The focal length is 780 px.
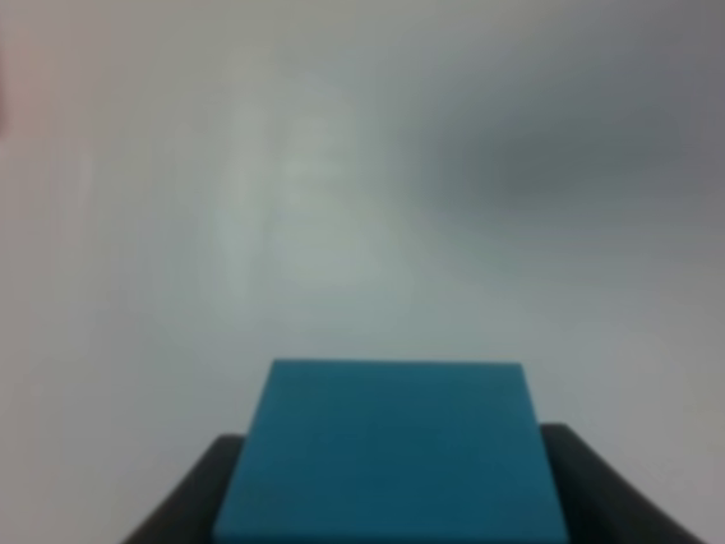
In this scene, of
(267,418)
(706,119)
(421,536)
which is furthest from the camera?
(706,119)

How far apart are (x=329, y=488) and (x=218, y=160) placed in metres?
0.20

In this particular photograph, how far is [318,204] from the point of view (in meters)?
0.28

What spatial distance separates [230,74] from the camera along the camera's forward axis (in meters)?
0.27

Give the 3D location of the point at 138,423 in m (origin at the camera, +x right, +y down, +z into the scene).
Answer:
(-0.089, 0.060, 0.309)

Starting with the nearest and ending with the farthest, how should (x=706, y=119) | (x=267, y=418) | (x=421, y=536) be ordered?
(x=421, y=536), (x=267, y=418), (x=706, y=119)

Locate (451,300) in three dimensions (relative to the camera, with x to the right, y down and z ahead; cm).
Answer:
(3.2, 1.0, 28.1)

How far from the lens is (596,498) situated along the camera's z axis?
9.2 centimetres

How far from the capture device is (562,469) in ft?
0.33

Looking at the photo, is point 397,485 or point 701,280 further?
point 701,280

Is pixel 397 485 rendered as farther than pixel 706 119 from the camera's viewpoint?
No

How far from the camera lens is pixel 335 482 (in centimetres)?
9.8

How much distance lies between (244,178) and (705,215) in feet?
0.52

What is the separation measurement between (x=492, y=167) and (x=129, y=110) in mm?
130

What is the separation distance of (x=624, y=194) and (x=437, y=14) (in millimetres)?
87

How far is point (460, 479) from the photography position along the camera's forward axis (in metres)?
0.10

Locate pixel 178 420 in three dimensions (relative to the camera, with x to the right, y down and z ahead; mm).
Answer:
(-72, 58, 306)

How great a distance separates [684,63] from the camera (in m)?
0.25

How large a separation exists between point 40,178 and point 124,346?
0.07 metres

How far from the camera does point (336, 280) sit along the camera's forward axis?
11.20 inches

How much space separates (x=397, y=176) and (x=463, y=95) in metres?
0.04

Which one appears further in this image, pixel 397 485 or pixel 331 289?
pixel 331 289

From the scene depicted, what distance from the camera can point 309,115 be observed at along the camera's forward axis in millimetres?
269
